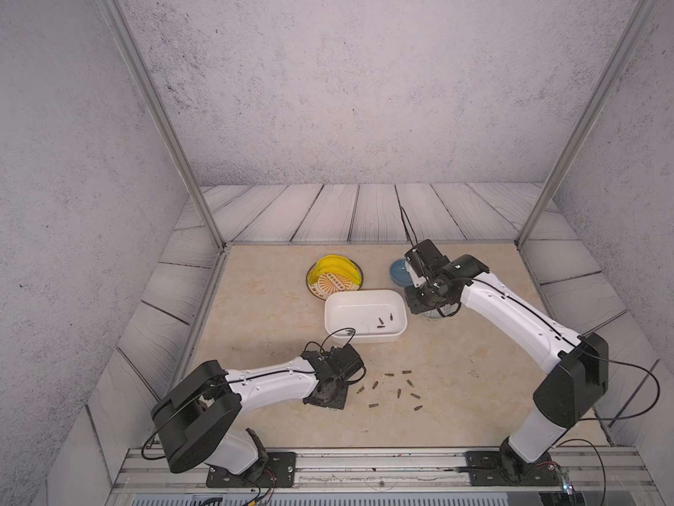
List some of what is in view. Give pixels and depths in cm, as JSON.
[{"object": "aluminium front rail", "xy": [604, 472], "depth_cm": 71.5}, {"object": "yellow banana bunch", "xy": [330, 263], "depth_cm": 109.3}]
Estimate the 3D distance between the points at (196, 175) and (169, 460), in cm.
87.4
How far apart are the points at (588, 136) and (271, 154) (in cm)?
93.4
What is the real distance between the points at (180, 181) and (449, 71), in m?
0.859
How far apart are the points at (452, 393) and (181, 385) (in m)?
0.681
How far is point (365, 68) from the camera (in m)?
0.821
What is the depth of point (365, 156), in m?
1.003
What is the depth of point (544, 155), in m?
1.001
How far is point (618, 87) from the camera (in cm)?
81.1
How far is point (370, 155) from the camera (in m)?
1.002
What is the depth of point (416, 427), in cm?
81.3
